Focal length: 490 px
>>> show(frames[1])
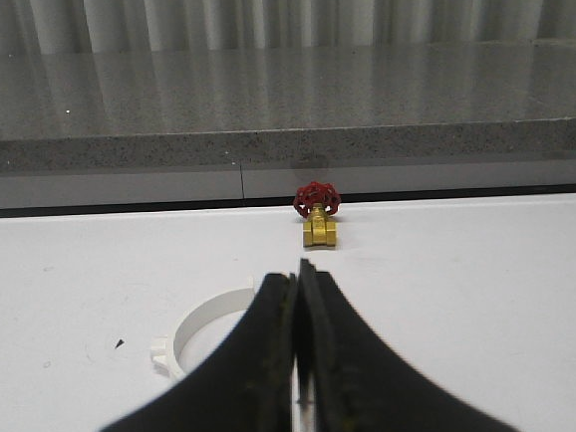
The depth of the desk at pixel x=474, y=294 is 16.8 in.
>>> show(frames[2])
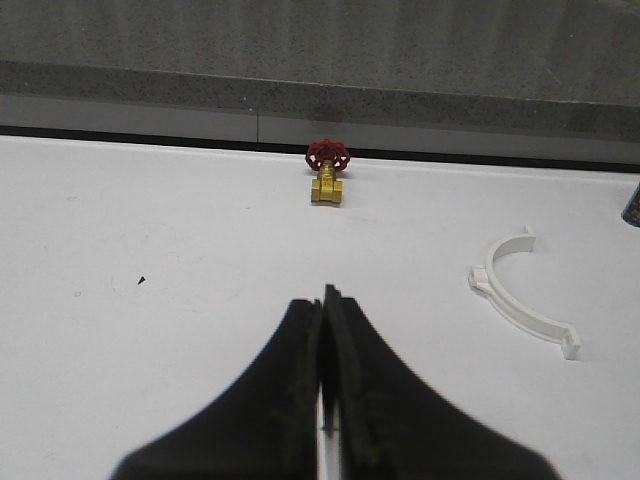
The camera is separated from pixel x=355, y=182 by 23.1 in.
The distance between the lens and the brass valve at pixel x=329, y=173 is 21.9 in.
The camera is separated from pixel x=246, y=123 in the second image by 23.6 in.
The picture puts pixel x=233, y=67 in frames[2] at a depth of 22.8 in.
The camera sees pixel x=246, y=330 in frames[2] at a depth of 15.9 in.
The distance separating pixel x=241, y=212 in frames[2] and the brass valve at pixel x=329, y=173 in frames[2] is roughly 4.3 in.
